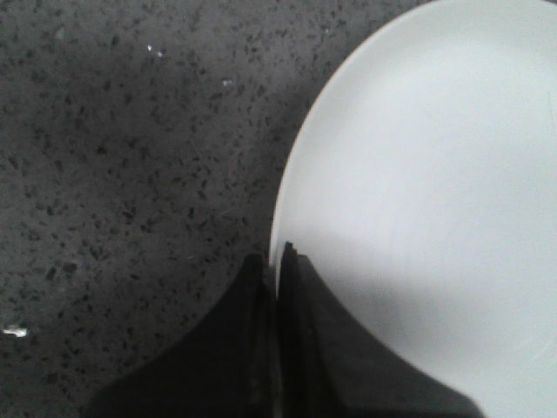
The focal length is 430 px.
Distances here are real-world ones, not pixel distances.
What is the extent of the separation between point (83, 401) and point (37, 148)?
0.242 feet

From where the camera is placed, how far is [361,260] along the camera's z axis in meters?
0.148

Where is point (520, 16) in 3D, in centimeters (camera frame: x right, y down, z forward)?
(8.8, -6.3, 15.7)

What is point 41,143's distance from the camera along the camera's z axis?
0.419 ft

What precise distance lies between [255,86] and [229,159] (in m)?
0.027

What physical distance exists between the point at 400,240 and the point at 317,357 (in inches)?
3.50

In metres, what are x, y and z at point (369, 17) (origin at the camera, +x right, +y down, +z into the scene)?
(0.034, -0.065, 0.163)

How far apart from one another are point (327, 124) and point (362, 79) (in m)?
0.020

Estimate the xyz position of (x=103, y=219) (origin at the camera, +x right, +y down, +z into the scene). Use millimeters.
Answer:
(-53, 9, 129)

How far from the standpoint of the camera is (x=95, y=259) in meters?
0.127

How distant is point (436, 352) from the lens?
15.3cm

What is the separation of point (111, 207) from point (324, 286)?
0.230 ft

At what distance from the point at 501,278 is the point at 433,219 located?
0.036m

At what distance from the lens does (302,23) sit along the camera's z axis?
0.155m

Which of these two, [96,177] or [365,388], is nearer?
[365,388]

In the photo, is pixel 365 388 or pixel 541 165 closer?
pixel 365 388

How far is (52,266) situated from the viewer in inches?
4.89

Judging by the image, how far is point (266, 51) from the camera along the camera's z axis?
5.90 inches

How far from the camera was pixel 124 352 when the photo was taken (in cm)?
12.6

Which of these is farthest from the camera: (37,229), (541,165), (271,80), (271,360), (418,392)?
(541,165)

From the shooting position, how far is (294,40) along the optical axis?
0.502 ft

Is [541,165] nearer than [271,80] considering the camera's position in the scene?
No

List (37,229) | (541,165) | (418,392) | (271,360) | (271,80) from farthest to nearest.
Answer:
(541,165), (271,80), (37,229), (271,360), (418,392)
